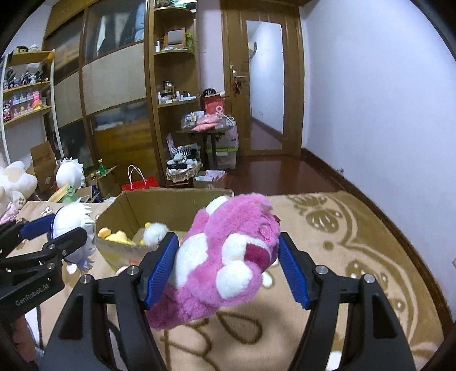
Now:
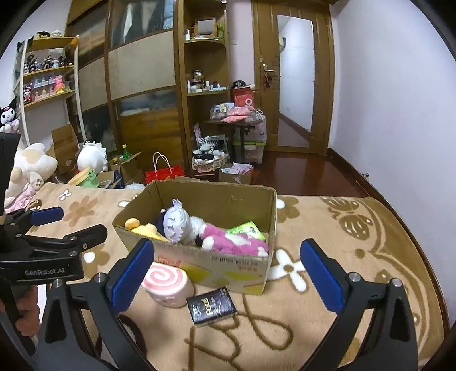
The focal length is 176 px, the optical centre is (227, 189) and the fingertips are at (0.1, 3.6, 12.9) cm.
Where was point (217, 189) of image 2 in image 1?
[183, 195]
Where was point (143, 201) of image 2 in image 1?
[114, 212]
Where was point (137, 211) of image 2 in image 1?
[110, 221]
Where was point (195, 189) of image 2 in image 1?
[162, 197]
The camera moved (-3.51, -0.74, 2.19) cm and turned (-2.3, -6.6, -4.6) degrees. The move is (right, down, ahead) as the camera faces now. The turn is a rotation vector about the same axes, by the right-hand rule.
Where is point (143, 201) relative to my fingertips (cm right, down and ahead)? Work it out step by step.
In image 1: (114, 212)
Lens distortion: too large to triangulate
Estimated depth ≈ 31.0 cm
Right of the camera ≈ -16.2 cm
Down from the camera ≈ 2.4 cm
Offset = (right, down, depth) − fingertips = (-16.2, 2.4, 31.0) − (0.1, 3.6, 12.9) = (-16.3, -1.2, 18.1) cm
Would the fingertips close on that exact spot? no
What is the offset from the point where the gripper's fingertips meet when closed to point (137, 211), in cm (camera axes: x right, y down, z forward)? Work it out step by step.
In image 1: (110, 221)
Lens distortion: too large to triangulate
Estimated depth ≈ 29.5 cm
Right of the camera ≈ -16.7 cm
Down from the camera ≈ 4.2 cm
Offset = (right, down, depth) − fingertips = (-16.7, 4.2, 29.5) − (0.1, 3.6, 12.9) = (-16.8, 0.6, 16.6) cm
Would the fingertips close on that exact spot? no
